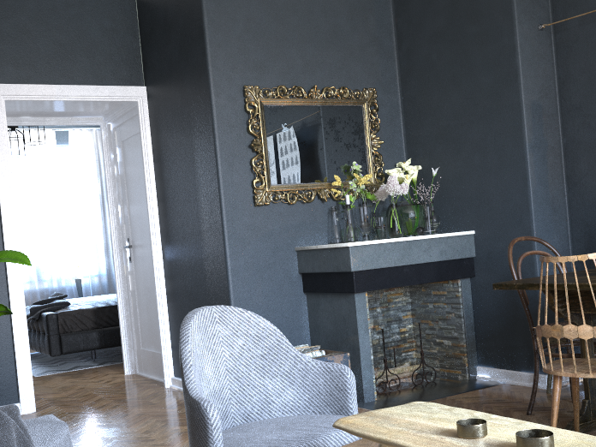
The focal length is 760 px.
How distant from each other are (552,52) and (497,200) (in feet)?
3.11

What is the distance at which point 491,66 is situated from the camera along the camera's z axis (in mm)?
4797

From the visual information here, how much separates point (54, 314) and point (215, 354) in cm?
489

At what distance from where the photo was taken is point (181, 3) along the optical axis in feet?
16.6

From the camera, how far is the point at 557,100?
4.76 metres

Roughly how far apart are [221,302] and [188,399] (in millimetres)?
2658

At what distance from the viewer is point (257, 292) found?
4836mm

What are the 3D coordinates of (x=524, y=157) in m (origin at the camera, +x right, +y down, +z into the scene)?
(1.34, -0.39, 4.62)

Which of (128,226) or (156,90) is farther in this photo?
(128,226)

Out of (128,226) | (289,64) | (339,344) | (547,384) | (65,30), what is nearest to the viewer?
(547,384)

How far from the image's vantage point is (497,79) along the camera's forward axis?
476 cm

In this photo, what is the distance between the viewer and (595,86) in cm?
454

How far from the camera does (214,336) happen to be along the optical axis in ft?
8.27

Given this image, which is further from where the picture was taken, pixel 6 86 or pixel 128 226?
pixel 128 226

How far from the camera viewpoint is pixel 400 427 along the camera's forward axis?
1.76 meters

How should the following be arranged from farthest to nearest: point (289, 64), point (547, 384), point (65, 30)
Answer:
point (65, 30), point (289, 64), point (547, 384)

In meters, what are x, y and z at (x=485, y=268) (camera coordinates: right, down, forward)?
(1.20, 0.29, 4.93)

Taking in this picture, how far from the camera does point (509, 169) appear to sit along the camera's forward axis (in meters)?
4.72

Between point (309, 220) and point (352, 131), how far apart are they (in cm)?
71

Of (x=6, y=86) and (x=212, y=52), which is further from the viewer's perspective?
(x=6, y=86)

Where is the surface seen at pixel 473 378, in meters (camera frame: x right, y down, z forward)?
(1.14, 1.02, 4.99)

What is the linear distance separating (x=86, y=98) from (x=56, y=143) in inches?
193

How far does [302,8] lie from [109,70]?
1523 mm
